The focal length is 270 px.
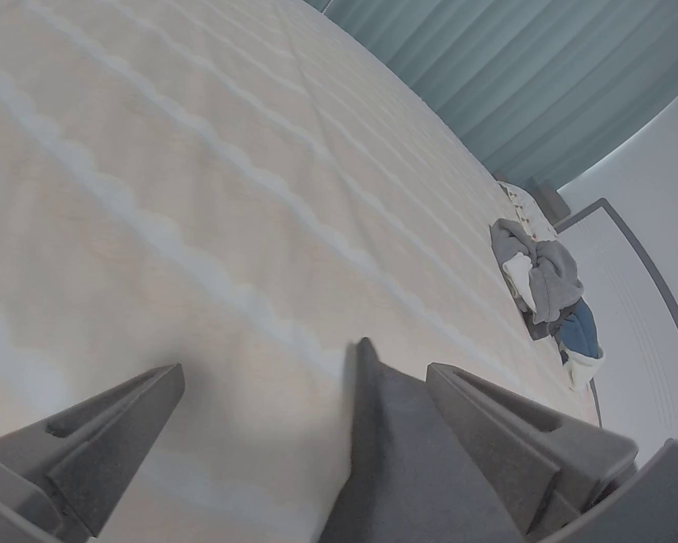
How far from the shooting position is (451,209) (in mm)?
392

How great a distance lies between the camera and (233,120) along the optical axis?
0.163m

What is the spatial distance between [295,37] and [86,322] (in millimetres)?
517

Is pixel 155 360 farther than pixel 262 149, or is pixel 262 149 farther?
pixel 262 149

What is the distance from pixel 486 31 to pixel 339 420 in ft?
5.301

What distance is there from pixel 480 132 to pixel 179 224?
1651 millimetres

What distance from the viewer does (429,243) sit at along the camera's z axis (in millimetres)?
280

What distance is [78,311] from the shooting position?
69 millimetres

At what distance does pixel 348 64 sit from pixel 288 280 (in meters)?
0.552

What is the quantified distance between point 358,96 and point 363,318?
14.57 inches

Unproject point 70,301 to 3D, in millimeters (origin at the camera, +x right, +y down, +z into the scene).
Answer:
(-95, 14, 68)

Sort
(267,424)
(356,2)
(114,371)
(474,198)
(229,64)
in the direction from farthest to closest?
(356,2) → (474,198) → (229,64) → (267,424) → (114,371)

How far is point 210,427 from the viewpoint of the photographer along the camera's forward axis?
86 millimetres

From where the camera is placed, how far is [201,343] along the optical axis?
0.098m

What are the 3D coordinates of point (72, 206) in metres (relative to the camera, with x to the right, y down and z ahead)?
(-0.110, -0.024, 0.077)

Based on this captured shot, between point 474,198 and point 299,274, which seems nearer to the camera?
point 299,274

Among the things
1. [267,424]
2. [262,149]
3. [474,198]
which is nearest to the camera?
[267,424]

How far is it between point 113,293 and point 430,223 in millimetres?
302

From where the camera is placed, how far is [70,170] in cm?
7.9

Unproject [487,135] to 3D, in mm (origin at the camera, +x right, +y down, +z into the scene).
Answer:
(852, -728, 1304)

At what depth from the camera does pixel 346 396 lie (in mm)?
134

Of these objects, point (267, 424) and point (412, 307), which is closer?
point (267, 424)

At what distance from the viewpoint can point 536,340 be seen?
43.6cm
